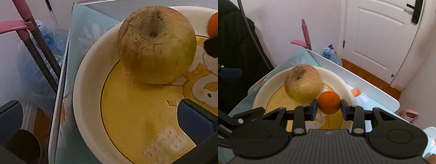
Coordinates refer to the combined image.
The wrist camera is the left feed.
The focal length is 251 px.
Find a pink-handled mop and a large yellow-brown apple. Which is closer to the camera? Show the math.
Pink-handled mop: at (16, 1), depth ≈ 40.7 cm
Large yellow-brown apple: at (157, 45), depth ≈ 20.0 cm
Comparison: 20.0 < 40.7
Closer: large yellow-brown apple
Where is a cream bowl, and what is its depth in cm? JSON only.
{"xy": [90, 61], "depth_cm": 23.9}
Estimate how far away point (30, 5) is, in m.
1.25
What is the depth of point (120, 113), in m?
0.22
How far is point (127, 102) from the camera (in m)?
0.23
